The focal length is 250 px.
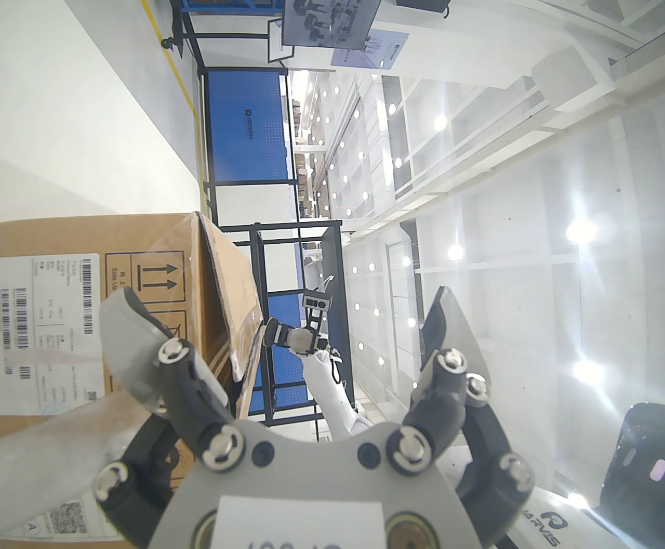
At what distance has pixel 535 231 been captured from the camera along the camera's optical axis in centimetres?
368.9

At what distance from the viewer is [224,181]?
114.10 inches

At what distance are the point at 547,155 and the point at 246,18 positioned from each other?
4429mm

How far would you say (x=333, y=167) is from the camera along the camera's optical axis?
5.642 m

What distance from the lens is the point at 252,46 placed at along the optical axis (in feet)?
8.833

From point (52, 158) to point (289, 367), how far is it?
10.363ft

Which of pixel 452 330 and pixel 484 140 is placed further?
pixel 484 140

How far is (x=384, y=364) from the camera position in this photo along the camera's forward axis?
6.052 m

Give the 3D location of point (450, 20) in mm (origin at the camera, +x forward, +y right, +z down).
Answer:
(2662, 1556, -3040)

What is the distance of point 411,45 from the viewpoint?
9.461 feet

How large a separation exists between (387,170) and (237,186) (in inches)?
139.28

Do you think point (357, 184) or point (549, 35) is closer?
point (549, 35)

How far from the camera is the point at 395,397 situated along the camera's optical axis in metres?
5.660

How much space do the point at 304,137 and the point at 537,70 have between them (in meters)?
3.874

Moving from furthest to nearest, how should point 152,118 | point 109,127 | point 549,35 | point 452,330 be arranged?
point 549,35, point 152,118, point 109,127, point 452,330

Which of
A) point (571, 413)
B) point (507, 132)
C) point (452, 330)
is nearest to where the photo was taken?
point (452, 330)

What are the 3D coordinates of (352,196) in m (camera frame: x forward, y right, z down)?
(5.812, 0.806, -1.920)

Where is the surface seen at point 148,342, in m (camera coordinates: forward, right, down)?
(0.080, -0.056, 0.021)

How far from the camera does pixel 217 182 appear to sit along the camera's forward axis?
2.885 meters

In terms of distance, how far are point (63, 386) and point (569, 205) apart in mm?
4966

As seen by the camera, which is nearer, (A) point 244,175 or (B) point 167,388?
(B) point 167,388

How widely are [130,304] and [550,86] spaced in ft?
17.038

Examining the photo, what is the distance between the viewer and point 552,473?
3.370 meters
